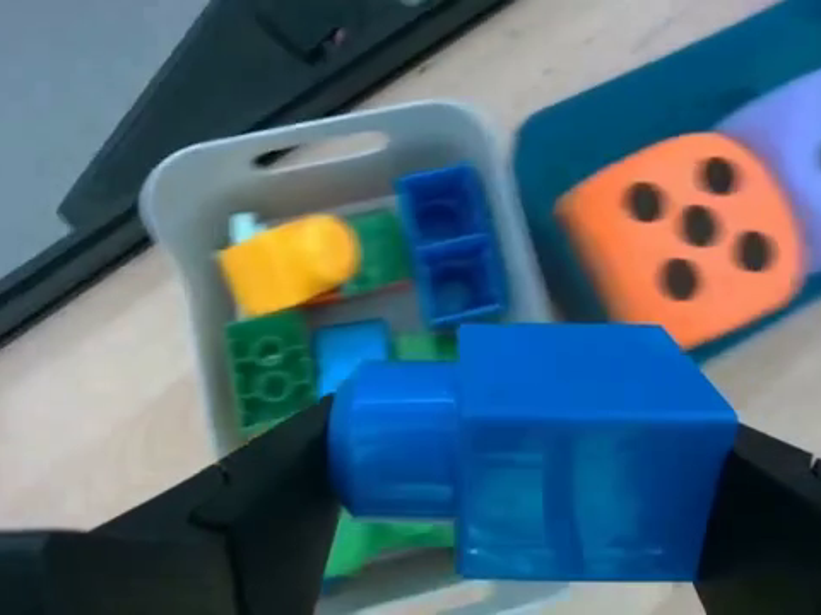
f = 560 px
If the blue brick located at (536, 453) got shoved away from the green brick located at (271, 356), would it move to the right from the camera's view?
Yes
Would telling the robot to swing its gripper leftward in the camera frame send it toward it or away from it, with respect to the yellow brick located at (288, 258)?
Toward it
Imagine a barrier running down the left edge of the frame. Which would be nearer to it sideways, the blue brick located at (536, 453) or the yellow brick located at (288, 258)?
The yellow brick
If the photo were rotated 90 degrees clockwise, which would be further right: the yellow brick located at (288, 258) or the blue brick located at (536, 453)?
The yellow brick
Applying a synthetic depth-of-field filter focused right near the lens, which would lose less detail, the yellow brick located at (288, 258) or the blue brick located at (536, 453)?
The blue brick
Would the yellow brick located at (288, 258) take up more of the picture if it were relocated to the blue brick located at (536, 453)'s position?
Yes
